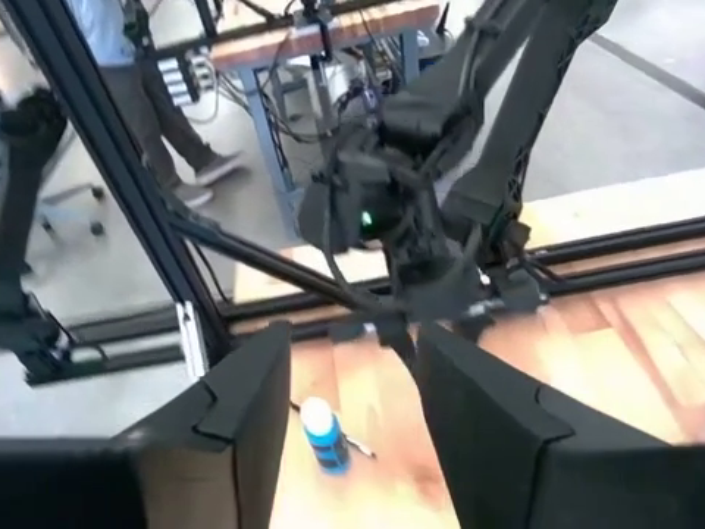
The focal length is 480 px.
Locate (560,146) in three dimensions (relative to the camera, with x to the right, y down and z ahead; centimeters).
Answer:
(97.4, -55.8, 232.1)

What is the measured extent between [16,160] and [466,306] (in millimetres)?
486

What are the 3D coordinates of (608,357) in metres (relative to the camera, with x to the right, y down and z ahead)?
(0.284, 0.104, 0.554)

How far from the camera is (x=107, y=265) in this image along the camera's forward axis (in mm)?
2220

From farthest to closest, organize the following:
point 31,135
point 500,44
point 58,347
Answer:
1. point 58,347
2. point 31,135
3. point 500,44

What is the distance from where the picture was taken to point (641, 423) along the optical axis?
1.628ft

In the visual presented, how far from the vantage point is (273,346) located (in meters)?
0.09

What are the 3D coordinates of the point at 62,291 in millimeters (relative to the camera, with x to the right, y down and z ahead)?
(-1360, 128, 2122)

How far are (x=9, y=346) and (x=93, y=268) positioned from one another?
183.9 cm

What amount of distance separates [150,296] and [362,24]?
137.1cm

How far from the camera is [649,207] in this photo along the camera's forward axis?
70.8 cm

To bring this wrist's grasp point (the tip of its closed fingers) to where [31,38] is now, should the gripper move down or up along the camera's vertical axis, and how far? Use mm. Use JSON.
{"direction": "up", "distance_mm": 197}

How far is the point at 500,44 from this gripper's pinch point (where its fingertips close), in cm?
38.8

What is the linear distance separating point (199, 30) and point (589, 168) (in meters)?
1.73

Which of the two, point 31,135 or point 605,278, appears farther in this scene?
point 605,278

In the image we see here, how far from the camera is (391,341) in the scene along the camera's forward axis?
0.42 metres

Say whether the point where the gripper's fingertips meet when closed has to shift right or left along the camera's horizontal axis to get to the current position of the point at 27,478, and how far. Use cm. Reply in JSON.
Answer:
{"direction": "left", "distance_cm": 2.5}

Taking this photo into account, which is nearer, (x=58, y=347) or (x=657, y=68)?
(x=58, y=347)

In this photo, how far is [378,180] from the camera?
0.37 meters

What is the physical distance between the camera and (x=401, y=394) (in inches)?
21.85

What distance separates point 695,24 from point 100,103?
3698mm

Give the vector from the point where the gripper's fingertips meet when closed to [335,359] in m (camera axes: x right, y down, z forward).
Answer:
(-0.024, 0.102, 0.495)

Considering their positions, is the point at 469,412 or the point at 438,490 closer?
the point at 469,412

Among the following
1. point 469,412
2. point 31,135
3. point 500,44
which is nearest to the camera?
point 469,412

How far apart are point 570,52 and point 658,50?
9.817 feet

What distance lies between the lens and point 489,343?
0.59m

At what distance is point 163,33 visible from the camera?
1715 mm
